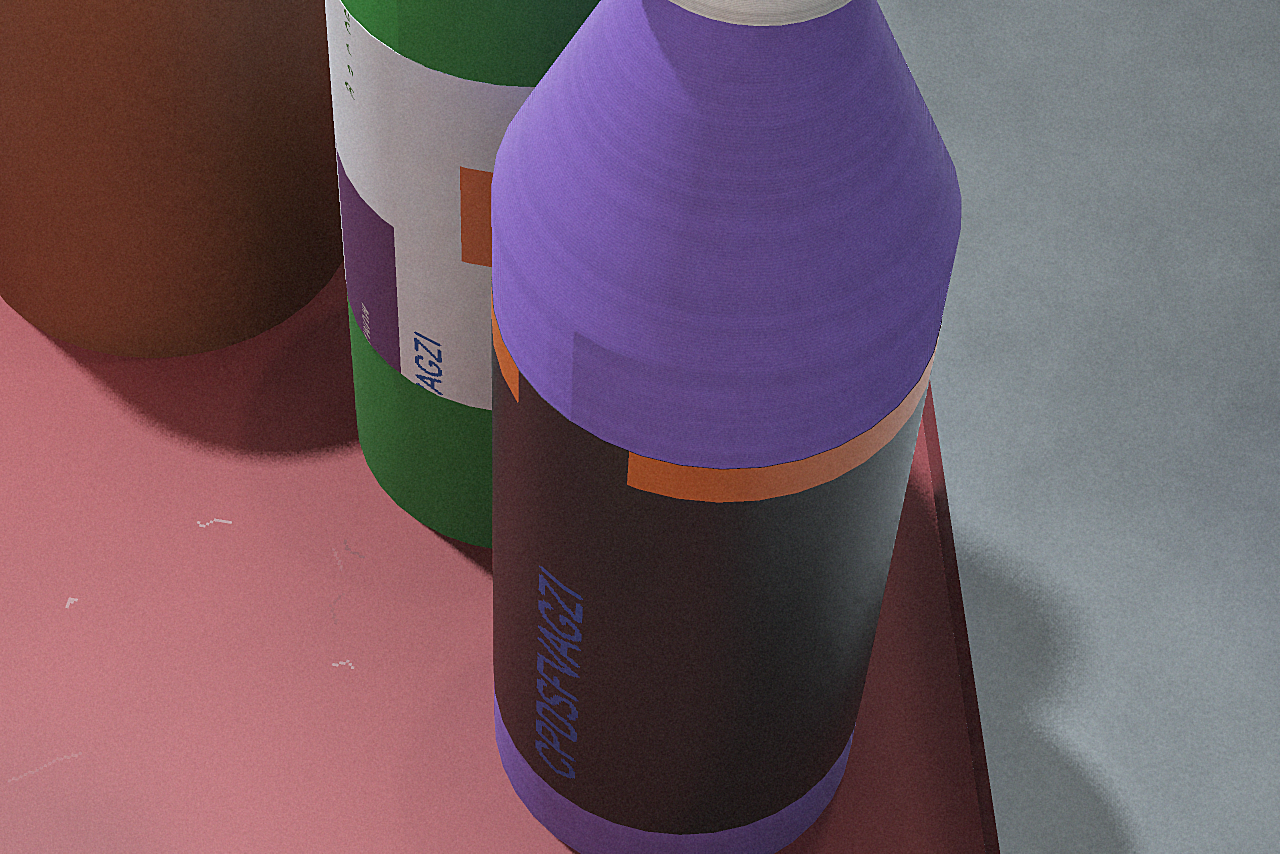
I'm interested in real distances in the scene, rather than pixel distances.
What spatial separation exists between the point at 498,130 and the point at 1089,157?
16.9 cm

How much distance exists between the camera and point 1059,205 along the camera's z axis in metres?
0.49

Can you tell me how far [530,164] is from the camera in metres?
0.32

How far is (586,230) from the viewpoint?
0.31m

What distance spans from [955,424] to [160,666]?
0.14 meters

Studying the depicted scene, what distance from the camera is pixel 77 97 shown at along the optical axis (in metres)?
0.42

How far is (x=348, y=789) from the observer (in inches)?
16.84

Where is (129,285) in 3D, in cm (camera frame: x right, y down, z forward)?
(-8.9, -2.5, 46.2)

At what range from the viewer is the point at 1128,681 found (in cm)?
43.3

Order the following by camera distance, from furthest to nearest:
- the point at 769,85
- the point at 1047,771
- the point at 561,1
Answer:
the point at 1047,771 > the point at 561,1 > the point at 769,85

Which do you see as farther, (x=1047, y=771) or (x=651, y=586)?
(x=1047, y=771)

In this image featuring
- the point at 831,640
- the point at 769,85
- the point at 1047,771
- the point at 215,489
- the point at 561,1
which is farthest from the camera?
the point at 215,489

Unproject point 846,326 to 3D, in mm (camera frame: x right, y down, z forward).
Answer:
(25, -12, 316)

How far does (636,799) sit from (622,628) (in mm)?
47

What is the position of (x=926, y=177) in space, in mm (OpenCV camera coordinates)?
(35, -30, 320)

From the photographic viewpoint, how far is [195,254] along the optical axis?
0.46m

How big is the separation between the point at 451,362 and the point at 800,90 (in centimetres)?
13.1

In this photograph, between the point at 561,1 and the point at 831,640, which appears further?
the point at 831,640

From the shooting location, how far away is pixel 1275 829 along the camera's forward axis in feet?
1.37

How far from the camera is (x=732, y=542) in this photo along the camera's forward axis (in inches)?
13.55

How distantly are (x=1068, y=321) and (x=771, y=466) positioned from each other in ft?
0.53

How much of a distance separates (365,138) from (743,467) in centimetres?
9.2
